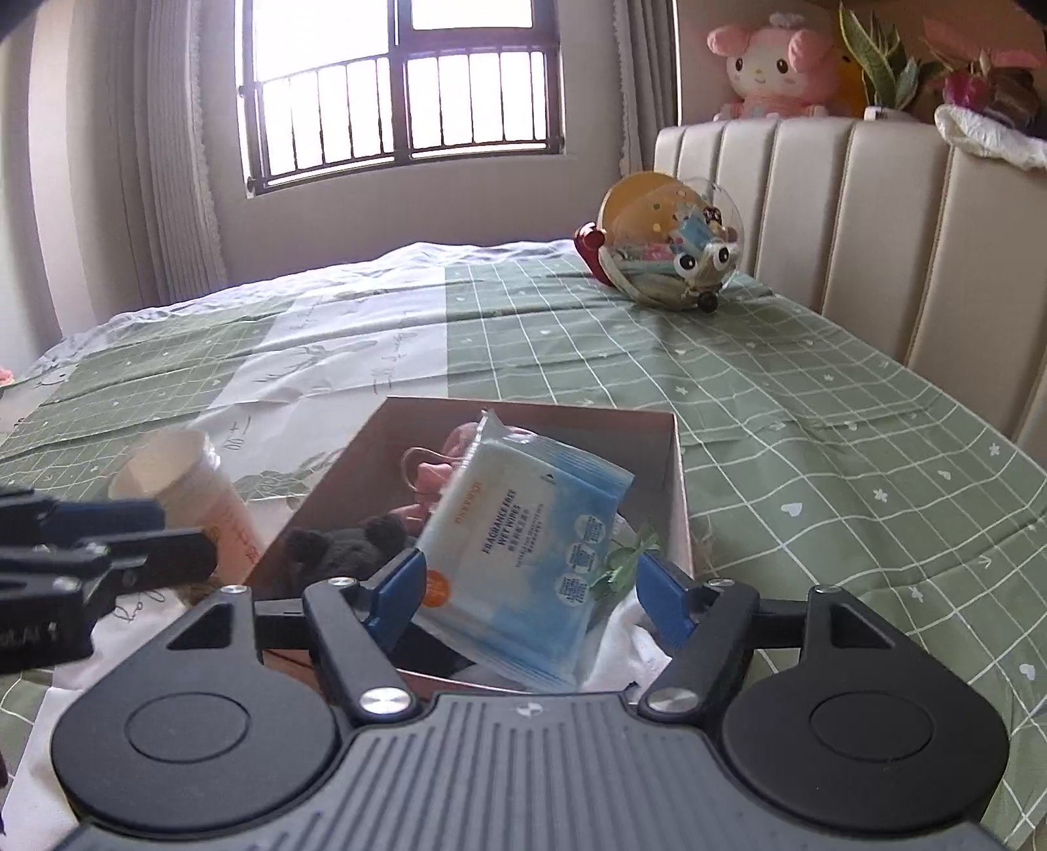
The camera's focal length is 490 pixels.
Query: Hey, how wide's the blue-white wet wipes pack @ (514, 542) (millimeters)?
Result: It's about 75 mm across.
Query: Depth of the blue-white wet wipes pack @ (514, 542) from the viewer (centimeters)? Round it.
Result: 21 cm or so.
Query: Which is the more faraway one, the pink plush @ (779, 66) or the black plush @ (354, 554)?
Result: It's the pink plush.
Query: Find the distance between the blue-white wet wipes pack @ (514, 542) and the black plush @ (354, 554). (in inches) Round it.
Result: My estimate is 3 in.
